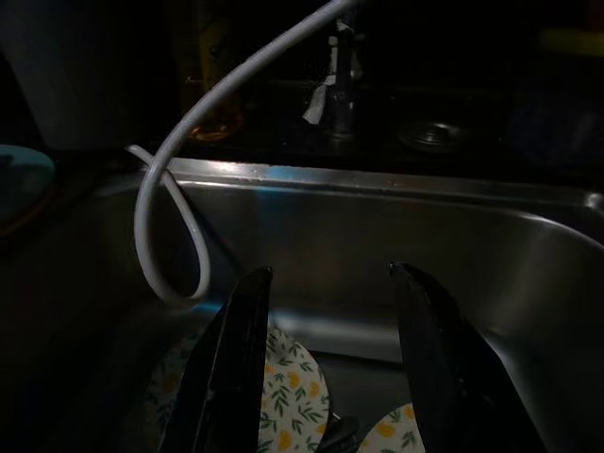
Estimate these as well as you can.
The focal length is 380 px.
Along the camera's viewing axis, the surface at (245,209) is 0.409 meters out.
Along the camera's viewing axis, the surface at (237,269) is 0.446 meters out.
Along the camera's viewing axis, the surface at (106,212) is 0.384 meters out.
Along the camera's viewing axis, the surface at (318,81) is 0.441 meters out.
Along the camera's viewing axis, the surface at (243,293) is 0.091 meters out.
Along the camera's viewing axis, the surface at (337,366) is 0.423 meters out.
